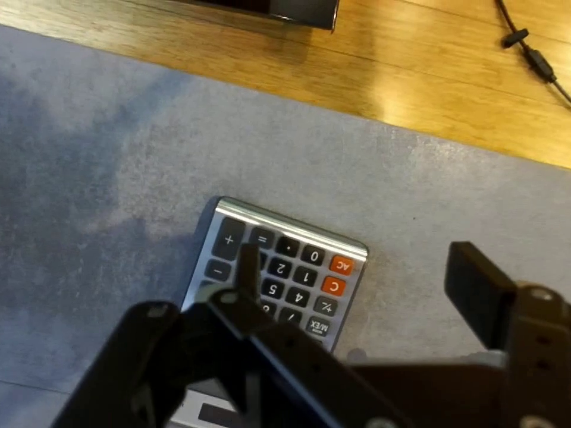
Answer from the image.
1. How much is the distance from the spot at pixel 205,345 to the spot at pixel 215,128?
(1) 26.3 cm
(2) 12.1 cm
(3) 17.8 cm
3
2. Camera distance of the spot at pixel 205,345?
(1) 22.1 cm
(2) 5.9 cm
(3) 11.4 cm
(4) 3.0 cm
3
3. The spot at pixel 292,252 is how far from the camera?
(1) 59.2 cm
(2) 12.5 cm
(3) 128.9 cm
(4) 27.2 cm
4
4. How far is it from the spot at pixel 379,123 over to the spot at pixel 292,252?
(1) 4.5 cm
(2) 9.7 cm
2
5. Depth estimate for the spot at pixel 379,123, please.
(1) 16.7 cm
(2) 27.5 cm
2
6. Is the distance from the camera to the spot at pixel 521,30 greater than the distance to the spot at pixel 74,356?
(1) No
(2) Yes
2
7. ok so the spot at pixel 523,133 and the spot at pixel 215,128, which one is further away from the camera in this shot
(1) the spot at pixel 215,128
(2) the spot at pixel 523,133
2
